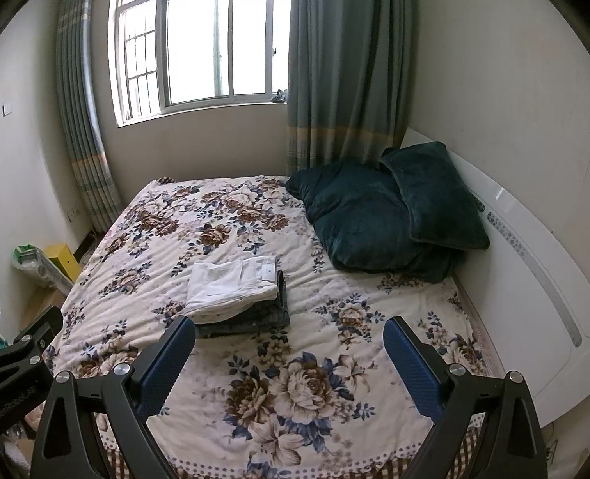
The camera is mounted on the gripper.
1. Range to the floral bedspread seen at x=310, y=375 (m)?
0.604 m
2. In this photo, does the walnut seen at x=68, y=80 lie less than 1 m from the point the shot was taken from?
not in this picture
